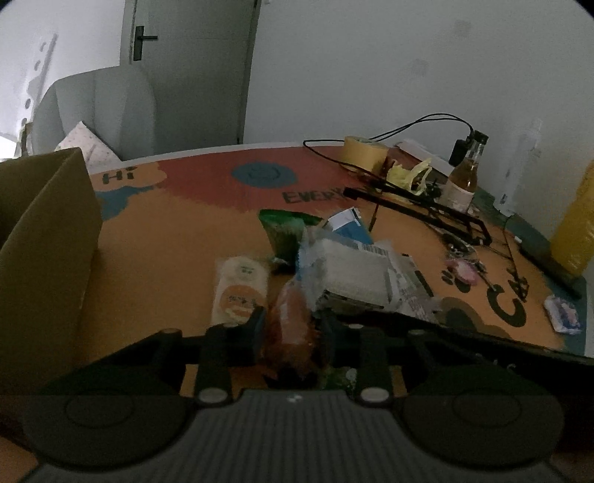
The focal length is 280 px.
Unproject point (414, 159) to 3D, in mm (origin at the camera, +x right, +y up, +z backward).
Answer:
(305, 226, -633)

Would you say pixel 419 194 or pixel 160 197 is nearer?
pixel 160 197

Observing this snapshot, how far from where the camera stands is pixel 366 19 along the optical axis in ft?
2.49

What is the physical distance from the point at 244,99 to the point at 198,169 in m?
1.70

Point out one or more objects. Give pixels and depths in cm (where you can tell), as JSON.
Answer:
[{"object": "cardboard box", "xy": [44, 230]}, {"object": "orange-wrapped snack", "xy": [293, 316], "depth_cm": 15.8}, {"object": "counter", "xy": [167, 242], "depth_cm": 25.2}]

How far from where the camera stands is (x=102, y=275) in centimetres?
20.2

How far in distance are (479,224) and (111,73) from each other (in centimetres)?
115.8

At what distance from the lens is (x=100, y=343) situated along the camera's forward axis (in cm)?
15.4

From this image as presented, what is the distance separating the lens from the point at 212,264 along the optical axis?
23.8cm

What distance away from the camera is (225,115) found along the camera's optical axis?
179.6 cm

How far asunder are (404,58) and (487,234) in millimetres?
708

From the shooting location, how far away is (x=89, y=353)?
0.15 m

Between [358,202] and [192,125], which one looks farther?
[192,125]

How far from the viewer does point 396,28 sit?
675 mm

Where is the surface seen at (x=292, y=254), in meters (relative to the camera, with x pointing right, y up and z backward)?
(-0.001, -0.005, -0.237)

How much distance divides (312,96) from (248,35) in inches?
34.77

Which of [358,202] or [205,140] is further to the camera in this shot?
[205,140]

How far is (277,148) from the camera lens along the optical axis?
506mm
